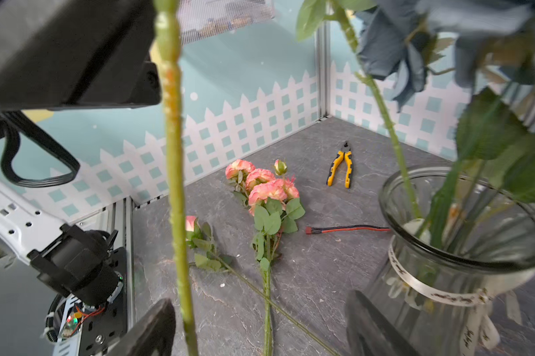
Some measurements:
How far forward along the tool axis does the vase sit relative to the gripper's fingertips? Answer in cm.
Answer: ~5.4 cm
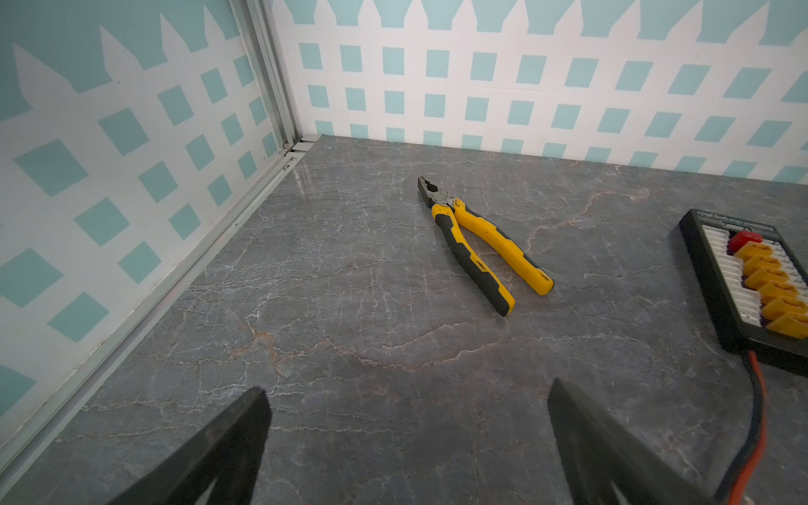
How far forward along the tool axis does the black connector board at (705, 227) sit relative to the gripper's fingertips? Answer in cm.
Answer: ~18.1 cm
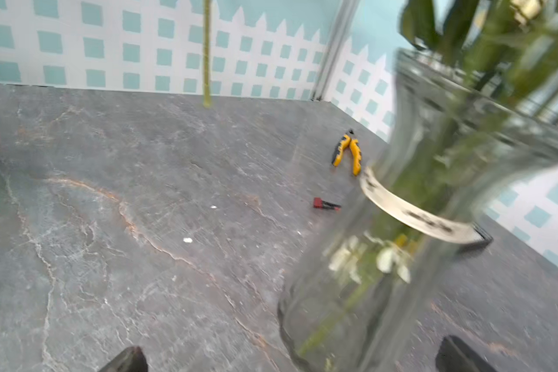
How far forward along the tool axis does the vase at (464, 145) sit relative to the gripper's fingertips? Answer in cm.
Answer: ~7.4 cm
